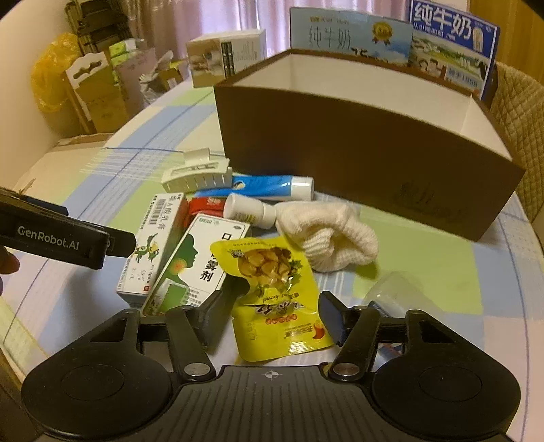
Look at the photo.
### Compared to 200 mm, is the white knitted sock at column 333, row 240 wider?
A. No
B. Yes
A.

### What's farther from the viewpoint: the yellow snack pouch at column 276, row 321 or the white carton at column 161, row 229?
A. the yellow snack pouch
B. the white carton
B.

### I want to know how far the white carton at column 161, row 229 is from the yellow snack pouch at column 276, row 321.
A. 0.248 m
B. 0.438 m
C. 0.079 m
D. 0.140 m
D.

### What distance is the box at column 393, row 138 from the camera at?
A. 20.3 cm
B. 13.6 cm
A.

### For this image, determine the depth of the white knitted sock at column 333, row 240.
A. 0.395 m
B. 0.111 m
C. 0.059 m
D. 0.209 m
D.

